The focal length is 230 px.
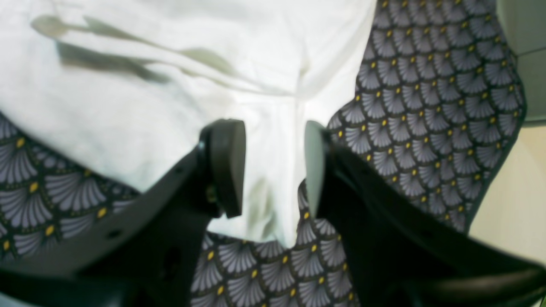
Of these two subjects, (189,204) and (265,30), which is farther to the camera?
(265,30)

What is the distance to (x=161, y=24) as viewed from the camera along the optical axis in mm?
157

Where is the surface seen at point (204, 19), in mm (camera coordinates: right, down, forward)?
(-49, -97, 168)

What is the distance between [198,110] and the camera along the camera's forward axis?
166 mm

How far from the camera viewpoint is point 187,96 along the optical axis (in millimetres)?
164

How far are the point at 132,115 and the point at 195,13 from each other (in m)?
0.085

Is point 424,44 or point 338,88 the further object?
point 424,44

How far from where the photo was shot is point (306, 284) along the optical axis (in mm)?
198

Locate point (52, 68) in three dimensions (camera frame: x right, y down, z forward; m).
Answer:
(-0.130, -0.050, 0.135)

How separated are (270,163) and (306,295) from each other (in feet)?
0.391

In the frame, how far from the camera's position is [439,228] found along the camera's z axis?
5.7 cm

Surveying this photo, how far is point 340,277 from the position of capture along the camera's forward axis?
0.687 feet

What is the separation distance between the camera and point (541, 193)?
0.338 meters

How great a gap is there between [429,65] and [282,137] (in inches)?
7.89

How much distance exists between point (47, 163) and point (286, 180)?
0.147 metres

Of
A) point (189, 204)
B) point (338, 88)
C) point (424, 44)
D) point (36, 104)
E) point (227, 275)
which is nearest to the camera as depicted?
point (189, 204)

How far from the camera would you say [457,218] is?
0.261m

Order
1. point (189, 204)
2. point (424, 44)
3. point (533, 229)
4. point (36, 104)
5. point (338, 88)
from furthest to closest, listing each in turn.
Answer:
point (533, 229) → point (424, 44) → point (338, 88) → point (36, 104) → point (189, 204)

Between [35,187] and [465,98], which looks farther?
[465,98]

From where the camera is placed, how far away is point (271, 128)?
17.8 centimetres

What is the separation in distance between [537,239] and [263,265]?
0.425 meters

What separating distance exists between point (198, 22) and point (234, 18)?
2.7 cm

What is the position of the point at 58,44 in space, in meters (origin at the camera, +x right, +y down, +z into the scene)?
(-0.127, -0.065, 0.136)
